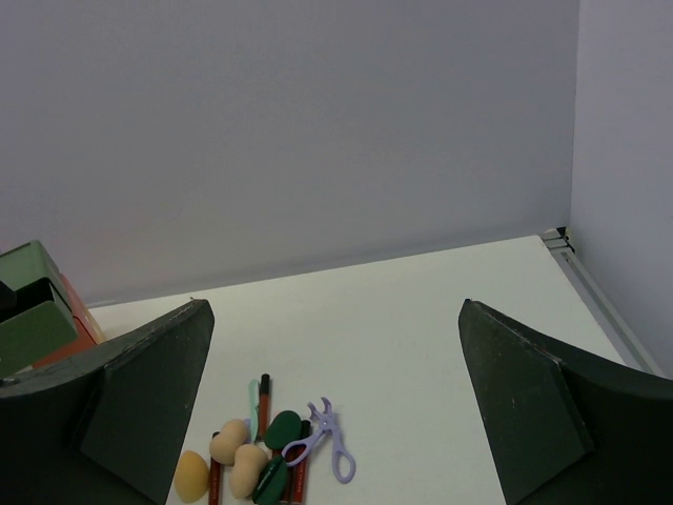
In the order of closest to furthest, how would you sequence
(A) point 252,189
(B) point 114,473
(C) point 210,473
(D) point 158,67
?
(B) point 114,473 < (C) point 210,473 < (D) point 158,67 < (A) point 252,189

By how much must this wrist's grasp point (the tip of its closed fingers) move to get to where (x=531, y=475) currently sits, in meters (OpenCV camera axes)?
(0.045, 0.030, -0.056)

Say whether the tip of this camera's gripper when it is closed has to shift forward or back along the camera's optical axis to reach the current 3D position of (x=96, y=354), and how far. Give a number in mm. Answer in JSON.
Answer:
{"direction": "back", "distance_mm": 56}

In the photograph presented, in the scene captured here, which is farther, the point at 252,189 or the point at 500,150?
the point at 252,189

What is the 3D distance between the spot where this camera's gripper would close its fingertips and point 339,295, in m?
0.587

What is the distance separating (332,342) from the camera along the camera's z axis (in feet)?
2.081

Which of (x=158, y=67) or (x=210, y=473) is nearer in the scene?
(x=210, y=473)

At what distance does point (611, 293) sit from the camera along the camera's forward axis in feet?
1.998

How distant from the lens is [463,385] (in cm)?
51.2

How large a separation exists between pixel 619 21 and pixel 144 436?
0.638m

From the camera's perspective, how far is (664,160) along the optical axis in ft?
1.482

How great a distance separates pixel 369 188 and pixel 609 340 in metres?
0.426

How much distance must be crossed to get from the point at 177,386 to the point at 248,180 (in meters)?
0.664

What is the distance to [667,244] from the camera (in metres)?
0.471

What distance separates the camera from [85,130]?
719 mm

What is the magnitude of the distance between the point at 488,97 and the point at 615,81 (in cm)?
17.2

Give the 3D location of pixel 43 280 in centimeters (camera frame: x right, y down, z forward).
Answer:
(-40.4, 4.1, 57.4)

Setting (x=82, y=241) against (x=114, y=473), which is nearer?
(x=114, y=473)

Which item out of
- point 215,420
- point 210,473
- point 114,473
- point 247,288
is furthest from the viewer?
point 247,288

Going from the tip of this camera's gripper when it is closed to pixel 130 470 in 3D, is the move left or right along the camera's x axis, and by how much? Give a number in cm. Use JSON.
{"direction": "left", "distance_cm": 4.5}

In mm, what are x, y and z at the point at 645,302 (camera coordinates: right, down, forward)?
(406, 67, 532)

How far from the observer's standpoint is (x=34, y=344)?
1.707 feet

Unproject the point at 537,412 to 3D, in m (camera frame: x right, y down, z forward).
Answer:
(0.045, 0.036, 0.090)

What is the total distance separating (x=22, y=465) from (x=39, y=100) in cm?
82.7

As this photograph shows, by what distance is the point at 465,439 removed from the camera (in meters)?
0.452

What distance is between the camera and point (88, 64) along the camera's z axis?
65.5 cm

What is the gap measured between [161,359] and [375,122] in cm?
62.8
